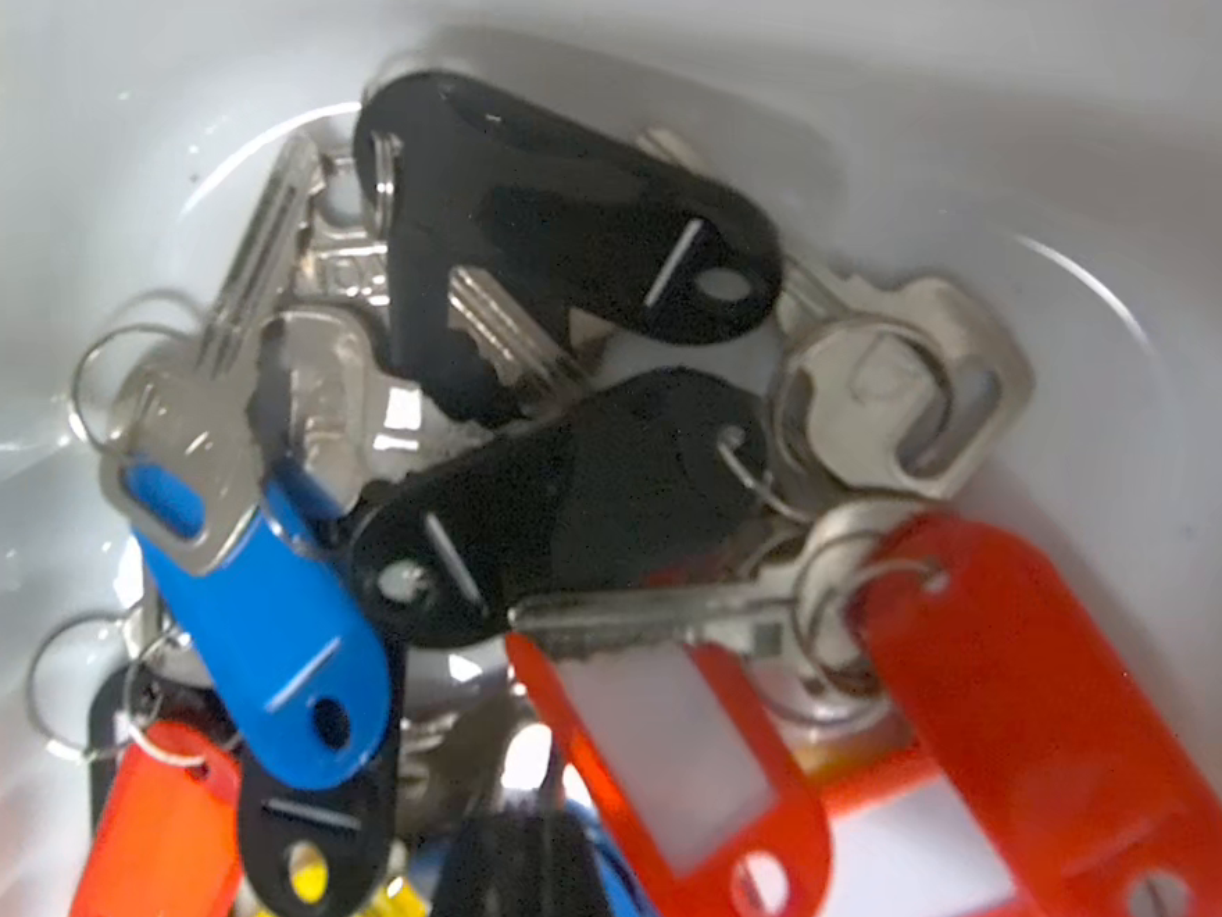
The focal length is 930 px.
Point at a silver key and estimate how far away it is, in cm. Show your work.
Position in the image: (371, 432)
Edges: (300, 470), (387, 373)
Apparent size = sqrt((387 - 300)^2 + (470 - 373)^2) = 130 px
Actual size ≈ 1.6 cm
Depth = focal length * actual size / apparent size = 930 * 1.6 / 130 = 11.4 cm
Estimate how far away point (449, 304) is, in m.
0.109
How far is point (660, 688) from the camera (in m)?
0.110
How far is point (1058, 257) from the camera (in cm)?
10.6
